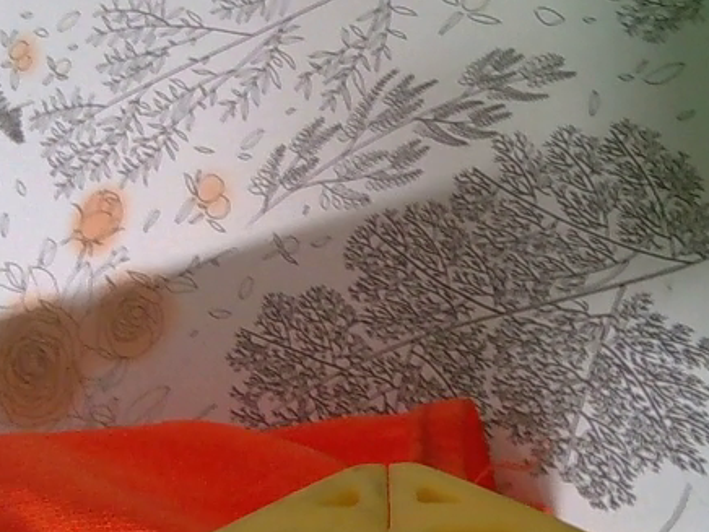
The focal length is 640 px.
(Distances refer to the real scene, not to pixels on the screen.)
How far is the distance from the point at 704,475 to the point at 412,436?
0.253 feet

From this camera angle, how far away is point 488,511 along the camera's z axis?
7.5 centimetres

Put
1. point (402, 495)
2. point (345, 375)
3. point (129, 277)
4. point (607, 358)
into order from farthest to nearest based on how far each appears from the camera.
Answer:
1. point (129, 277)
2. point (345, 375)
3. point (607, 358)
4. point (402, 495)

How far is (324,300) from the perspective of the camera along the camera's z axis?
0.20 meters

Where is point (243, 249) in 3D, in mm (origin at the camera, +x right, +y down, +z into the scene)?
(-37, -5, 211)

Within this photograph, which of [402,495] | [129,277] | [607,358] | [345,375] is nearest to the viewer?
[402,495]

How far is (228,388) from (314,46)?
11.7cm

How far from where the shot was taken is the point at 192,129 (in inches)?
8.83

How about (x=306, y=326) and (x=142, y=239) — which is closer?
(x=306, y=326)

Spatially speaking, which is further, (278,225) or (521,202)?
(278,225)

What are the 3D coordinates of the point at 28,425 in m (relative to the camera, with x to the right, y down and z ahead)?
(-0.115, 0.056, 0.227)

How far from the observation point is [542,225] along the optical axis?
0.18 m

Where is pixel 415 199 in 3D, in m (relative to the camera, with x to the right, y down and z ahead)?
(0.019, -0.021, 0.196)

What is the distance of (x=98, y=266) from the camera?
0.23m

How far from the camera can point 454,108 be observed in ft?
0.64

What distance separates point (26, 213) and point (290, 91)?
112 millimetres

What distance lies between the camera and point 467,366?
0.604 feet

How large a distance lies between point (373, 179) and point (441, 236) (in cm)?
2.9

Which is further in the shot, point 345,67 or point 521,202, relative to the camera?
point 345,67

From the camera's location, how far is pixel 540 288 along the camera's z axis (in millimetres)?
181

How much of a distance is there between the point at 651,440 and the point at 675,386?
0.02 m

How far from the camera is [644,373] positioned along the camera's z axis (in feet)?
0.56

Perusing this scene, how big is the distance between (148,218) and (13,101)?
83 mm
